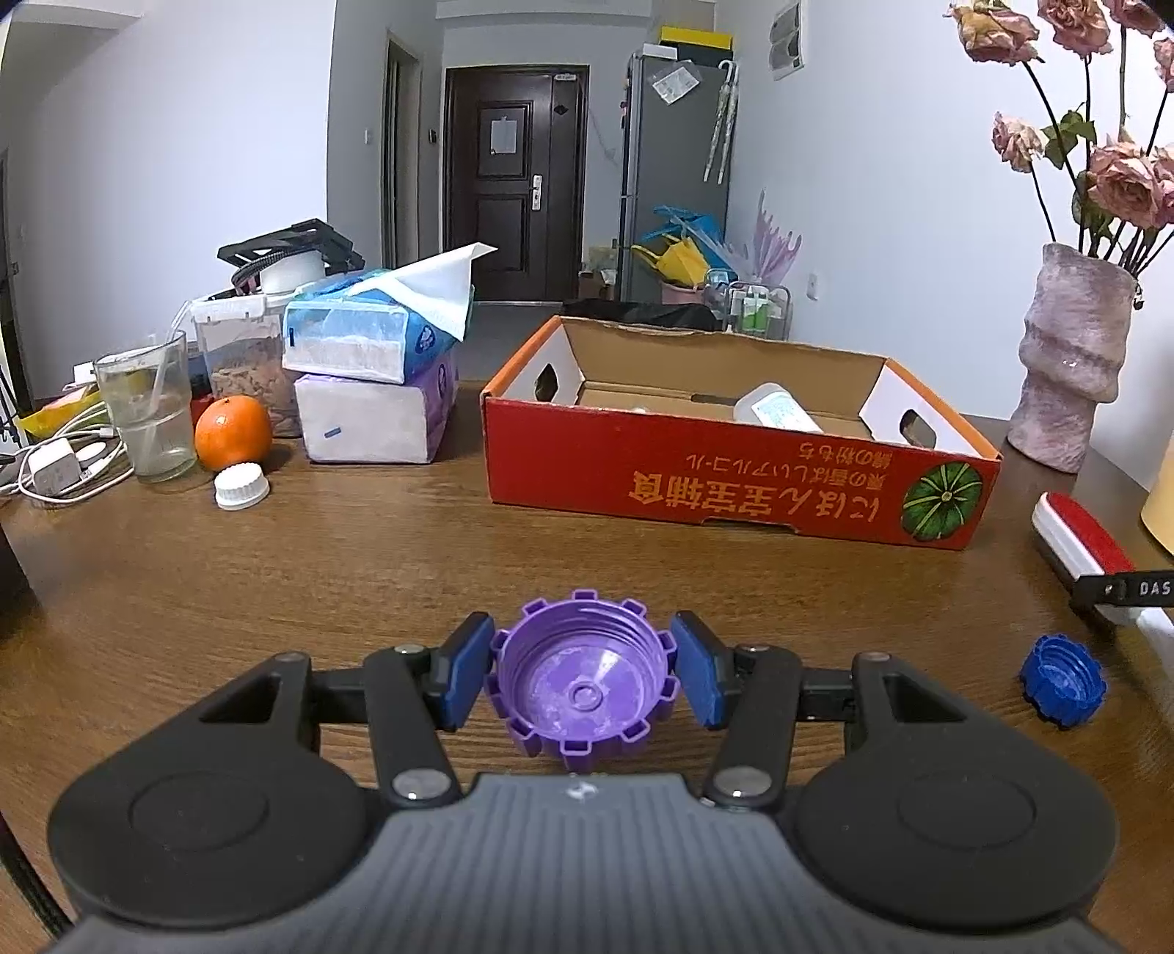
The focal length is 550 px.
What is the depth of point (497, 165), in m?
3.969
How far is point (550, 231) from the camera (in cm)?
428.3
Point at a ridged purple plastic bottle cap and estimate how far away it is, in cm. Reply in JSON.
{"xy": [584, 687], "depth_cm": 14.7}
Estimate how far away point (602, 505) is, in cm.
33.2
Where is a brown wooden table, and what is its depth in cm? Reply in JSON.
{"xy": [331, 573], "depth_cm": 27.4}
